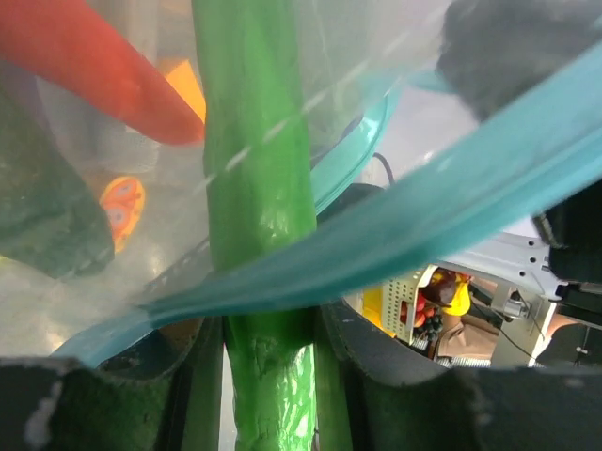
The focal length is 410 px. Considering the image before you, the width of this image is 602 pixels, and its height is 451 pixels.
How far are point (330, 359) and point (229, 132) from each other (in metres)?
0.07

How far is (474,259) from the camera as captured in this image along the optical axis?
0.46 metres

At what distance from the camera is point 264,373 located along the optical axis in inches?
4.24

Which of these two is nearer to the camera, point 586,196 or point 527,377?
point 527,377

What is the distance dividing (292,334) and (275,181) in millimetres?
42

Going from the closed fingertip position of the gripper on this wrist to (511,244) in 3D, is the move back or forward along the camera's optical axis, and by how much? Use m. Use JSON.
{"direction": "forward", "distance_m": 0.309}

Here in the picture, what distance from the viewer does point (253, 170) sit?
4.39 inches

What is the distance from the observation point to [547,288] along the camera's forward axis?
0.44 metres

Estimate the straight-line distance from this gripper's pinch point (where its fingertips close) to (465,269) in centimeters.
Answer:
38.5

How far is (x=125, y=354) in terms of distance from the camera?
0.236 feet

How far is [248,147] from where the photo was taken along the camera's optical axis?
0.363 feet

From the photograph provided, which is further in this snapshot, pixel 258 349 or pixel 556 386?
pixel 258 349

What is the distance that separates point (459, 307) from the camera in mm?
959

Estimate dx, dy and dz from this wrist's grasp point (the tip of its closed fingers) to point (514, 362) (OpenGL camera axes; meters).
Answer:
(0.525, -0.313, -0.861)

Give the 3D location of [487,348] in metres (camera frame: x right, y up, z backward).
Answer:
(0.501, -0.331, -1.121)

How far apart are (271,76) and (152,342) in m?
0.08

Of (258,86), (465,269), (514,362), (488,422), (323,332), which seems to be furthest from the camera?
(514,362)

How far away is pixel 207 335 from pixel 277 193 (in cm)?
4.4

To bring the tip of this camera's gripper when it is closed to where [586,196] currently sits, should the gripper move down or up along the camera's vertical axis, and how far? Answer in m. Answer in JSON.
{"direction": "up", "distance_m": 0.026}

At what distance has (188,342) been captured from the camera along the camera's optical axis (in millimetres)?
81

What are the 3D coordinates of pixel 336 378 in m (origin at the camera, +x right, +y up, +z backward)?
(0.006, -0.025, -0.067)

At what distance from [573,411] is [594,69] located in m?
0.05

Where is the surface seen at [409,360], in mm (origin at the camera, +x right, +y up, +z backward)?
(18, -23, -70)

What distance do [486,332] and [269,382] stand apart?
115.5 cm

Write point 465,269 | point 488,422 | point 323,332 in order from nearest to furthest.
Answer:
point 488,422
point 323,332
point 465,269

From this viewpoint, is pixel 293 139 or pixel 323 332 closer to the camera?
pixel 323 332

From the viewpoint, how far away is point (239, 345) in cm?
11.0
